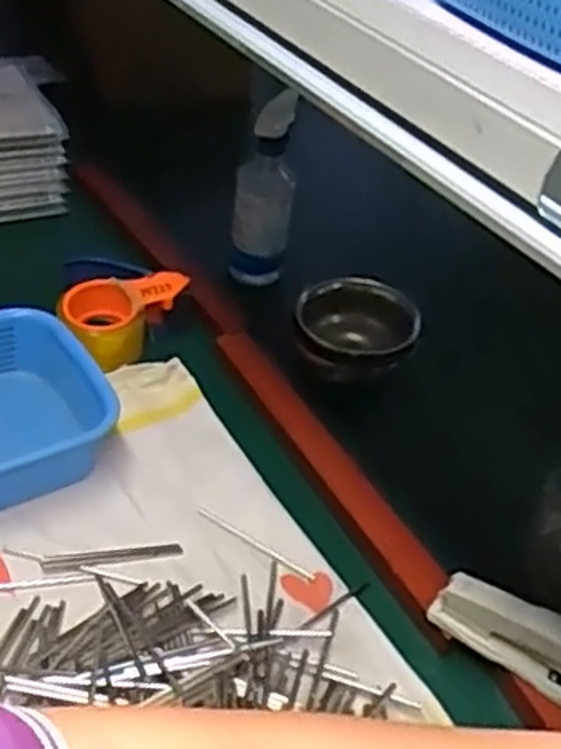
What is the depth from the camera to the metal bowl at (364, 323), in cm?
97.4
